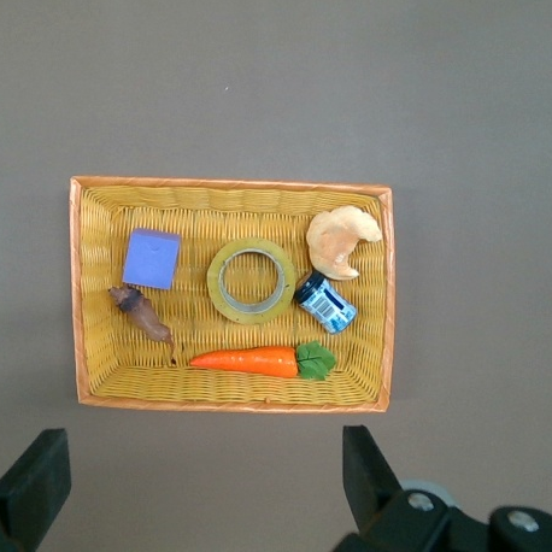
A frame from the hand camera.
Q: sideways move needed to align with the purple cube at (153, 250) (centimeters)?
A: Left 8.7 centimeters
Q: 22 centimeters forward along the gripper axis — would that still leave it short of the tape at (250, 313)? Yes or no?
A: Yes
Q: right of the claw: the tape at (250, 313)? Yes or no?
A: Yes
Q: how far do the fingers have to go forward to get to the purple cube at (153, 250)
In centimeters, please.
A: 41.0 centimeters
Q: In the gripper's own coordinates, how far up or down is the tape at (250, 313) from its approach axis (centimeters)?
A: Down 5.6 centimeters
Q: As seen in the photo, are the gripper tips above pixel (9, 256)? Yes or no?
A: No
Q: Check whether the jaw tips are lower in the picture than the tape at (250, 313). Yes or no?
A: Yes
